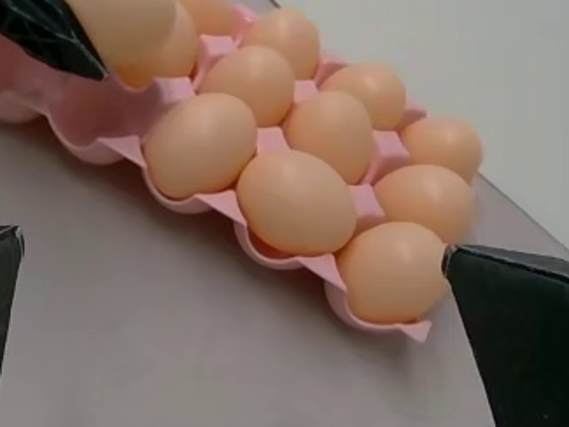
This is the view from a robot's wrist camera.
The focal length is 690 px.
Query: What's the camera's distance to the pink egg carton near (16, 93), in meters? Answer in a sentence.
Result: The estimated depth of the pink egg carton near (16, 93) from the camera is 0.276 m.
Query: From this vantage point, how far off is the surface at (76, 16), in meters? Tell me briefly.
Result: The camera depth at the surface at (76, 16) is 0.248 m.
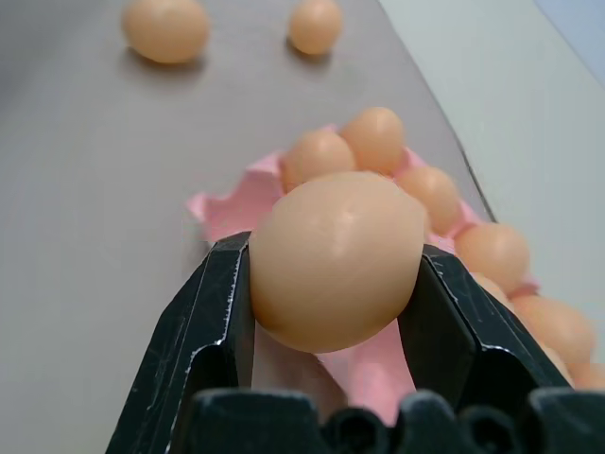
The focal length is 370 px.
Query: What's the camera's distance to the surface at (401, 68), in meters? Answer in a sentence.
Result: The estimated depth of the surface at (401, 68) from the camera is 0.350 m.
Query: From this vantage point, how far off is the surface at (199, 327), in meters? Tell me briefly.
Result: The camera depth at the surface at (199, 327) is 0.063 m.
